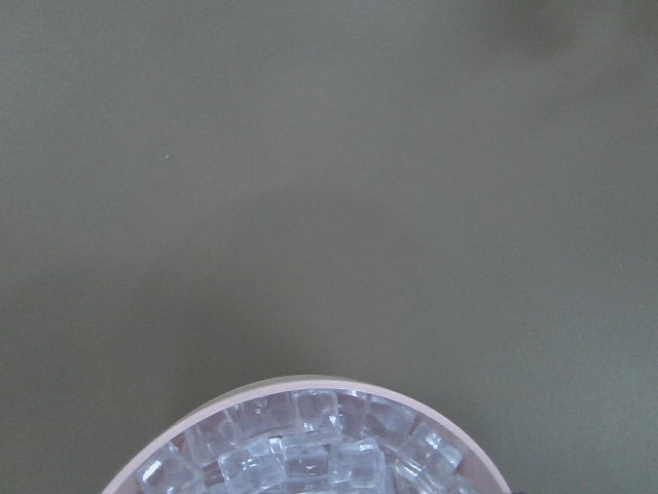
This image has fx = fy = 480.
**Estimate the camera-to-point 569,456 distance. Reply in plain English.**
Close to 317 mm.

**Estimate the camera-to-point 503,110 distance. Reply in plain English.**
Close to 307 mm.

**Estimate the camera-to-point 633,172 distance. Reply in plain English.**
Close to 324 mm.

